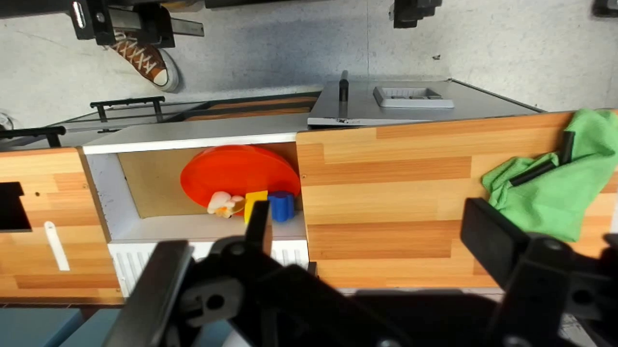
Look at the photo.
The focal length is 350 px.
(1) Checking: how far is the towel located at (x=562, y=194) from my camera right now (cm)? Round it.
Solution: Depth: 44 cm.
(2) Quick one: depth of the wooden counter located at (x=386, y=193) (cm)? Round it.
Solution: Its depth is about 50 cm.
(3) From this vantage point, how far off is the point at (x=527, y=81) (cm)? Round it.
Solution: 97 cm from the camera.
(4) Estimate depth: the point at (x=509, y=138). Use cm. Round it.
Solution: Approximately 45 cm.
